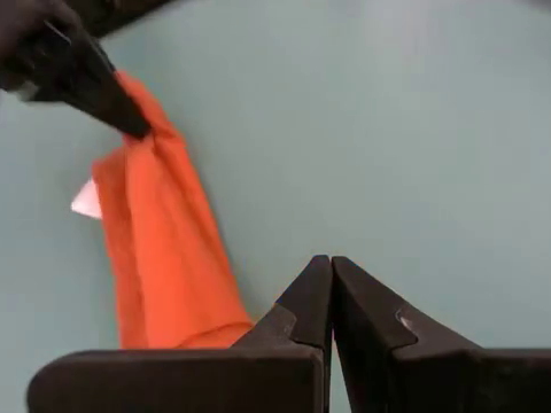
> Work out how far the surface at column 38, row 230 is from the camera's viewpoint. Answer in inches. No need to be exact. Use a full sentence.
The surface at column 38, row 230 lies at roughly 12 inches from the camera.
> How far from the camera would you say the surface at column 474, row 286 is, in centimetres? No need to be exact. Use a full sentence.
The surface at column 474, row 286 lies at roughly 18 centimetres from the camera.
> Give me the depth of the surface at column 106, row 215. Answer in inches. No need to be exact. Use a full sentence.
Seen from the camera, the surface at column 106, row 215 lies at a depth of 11 inches.
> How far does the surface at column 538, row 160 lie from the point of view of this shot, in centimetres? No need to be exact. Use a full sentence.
In this image, the depth of the surface at column 538, row 160 is roughly 23 centimetres.
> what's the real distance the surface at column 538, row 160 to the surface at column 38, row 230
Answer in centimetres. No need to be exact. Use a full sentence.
The vector from the surface at column 538, row 160 to the surface at column 38, row 230 has a length of 37 centimetres.
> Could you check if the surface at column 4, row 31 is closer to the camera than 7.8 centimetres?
No
